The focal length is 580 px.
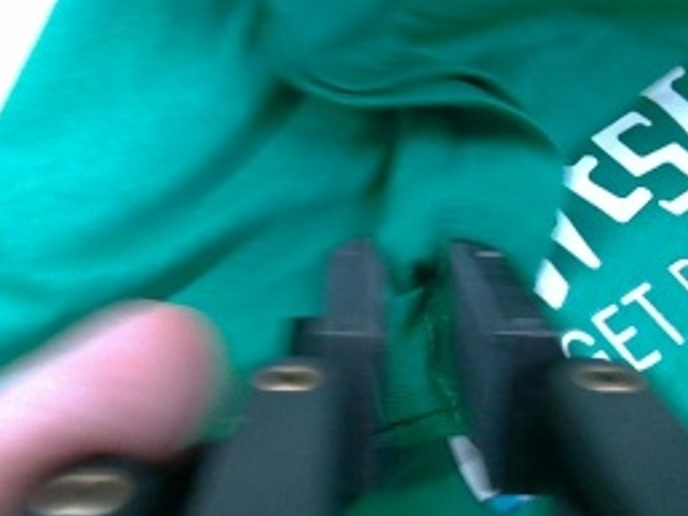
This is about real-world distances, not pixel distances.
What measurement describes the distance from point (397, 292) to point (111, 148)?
6.4cm

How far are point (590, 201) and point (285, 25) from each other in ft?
0.243

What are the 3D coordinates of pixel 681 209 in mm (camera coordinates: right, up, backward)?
(71, 10, -119)

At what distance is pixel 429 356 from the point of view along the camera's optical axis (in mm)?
99

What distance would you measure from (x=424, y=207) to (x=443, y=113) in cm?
2.7

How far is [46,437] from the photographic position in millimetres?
65

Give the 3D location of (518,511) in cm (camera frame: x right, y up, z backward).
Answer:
(2.7, -4.0, -9.0)

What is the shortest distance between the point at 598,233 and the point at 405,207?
0.042m

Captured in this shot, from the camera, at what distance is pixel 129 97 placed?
0.402 feet

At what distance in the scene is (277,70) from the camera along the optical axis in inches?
4.88

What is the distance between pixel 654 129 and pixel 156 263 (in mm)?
114

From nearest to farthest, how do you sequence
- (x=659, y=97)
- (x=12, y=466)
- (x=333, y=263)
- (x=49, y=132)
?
1. (x=12, y=466)
2. (x=333, y=263)
3. (x=49, y=132)
4. (x=659, y=97)

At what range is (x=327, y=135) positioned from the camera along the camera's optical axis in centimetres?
12.0

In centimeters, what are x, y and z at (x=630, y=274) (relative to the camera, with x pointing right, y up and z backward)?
(5.6, -0.3, -11.2)

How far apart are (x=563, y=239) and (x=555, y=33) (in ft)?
0.173

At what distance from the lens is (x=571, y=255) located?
11.4 cm

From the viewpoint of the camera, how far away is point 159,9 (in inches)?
5.23

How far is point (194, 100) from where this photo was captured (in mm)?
120

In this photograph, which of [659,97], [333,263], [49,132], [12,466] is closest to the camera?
[12,466]

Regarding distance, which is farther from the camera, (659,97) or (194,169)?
(659,97)

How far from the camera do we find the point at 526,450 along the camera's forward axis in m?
0.074
